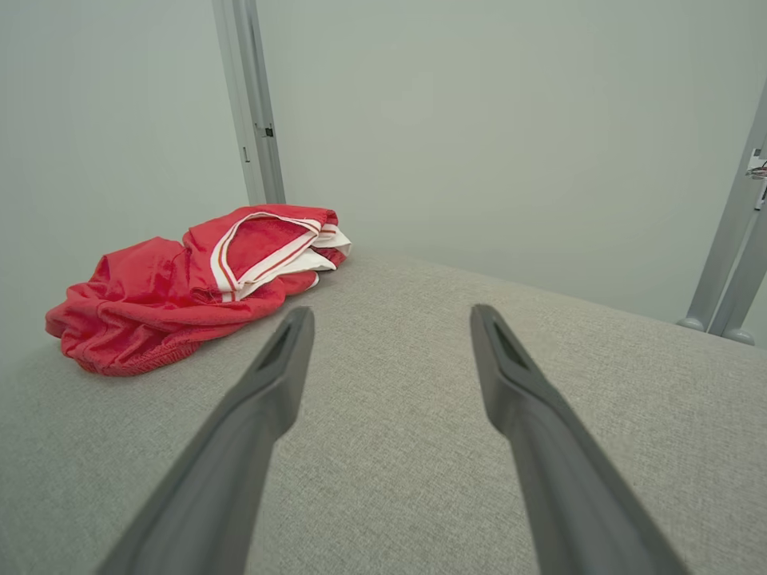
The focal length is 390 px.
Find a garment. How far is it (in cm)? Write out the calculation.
Position in the image: (170, 294)
Edge pixels: (57, 336), (345, 236)
Apparent span = sqrt((345 - 57)**2 + (336 - 236)**2) = 305 px
Real span ~ 31.8 cm
Distance = focal length * real span / apparent span = 390 * 31.8 / 305 = 40.7 cm
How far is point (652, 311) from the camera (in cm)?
64.8
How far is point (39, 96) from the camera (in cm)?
61.7
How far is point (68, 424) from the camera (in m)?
0.309
